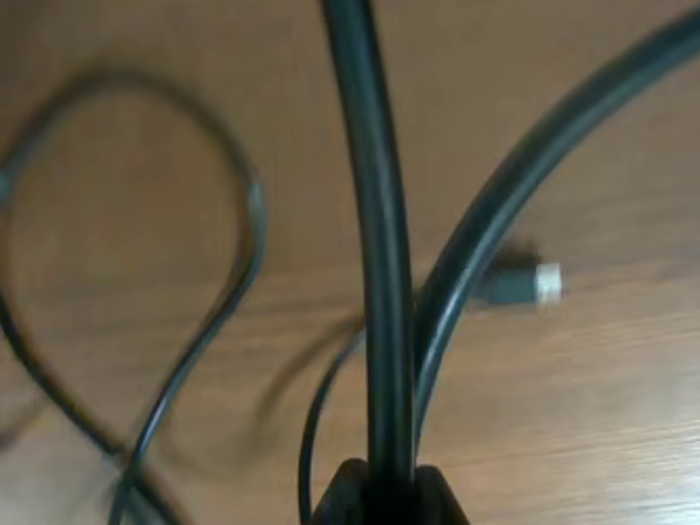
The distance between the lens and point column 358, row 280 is 32.9 centimetres.
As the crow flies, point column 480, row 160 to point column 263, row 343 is 13.7 centimetres.
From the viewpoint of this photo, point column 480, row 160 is 31.8 centimetres away.
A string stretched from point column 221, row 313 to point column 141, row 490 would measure 9.9 centimetres.
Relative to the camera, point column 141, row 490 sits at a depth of 35.1 centimetres.
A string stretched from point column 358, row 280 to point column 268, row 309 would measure 4.7 centimetres.
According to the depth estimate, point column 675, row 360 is 30.7 centimetres from the camera.
